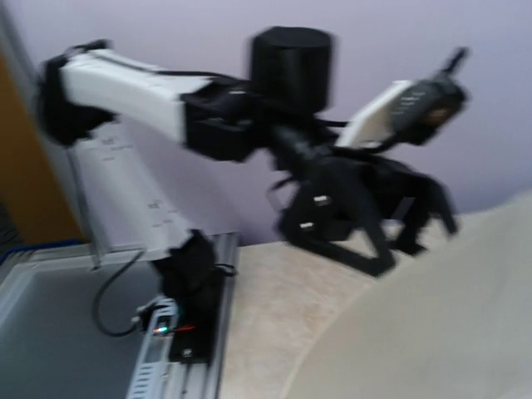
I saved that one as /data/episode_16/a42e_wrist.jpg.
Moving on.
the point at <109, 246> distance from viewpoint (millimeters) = 878
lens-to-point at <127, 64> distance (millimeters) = 449
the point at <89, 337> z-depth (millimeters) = 670
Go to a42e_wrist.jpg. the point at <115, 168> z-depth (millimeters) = 536
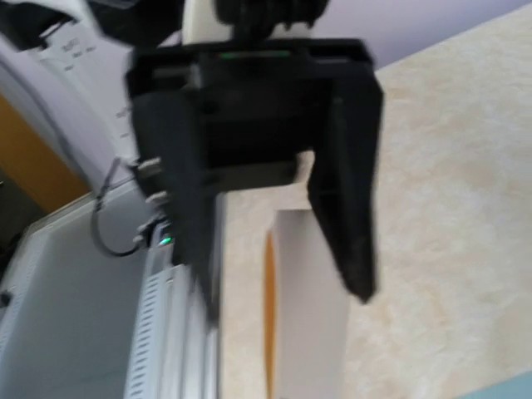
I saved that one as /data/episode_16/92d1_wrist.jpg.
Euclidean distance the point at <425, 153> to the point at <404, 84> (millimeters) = 171
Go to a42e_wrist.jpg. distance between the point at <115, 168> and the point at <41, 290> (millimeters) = 445
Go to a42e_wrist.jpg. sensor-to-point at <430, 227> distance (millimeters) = 747
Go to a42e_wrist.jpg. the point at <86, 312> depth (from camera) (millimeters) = 729
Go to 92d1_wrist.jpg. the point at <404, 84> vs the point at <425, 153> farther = point at <404, 84>
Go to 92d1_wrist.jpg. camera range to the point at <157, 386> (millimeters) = 464
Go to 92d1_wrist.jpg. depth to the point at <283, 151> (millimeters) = 188
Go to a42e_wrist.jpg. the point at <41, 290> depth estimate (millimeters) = 811
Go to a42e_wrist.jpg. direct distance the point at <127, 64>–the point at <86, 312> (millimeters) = 484
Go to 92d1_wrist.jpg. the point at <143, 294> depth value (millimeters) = 592
